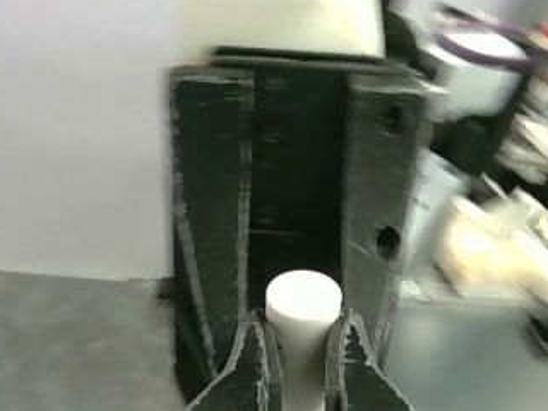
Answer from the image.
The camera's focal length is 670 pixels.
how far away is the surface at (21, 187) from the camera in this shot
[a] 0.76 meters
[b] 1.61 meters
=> [a]
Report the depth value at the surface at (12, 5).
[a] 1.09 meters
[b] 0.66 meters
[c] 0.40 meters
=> [b]
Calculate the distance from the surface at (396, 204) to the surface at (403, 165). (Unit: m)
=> 0.01 meters
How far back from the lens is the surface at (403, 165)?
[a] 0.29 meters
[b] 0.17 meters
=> [b]
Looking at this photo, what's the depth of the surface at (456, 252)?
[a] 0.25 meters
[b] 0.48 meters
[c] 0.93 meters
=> [c]
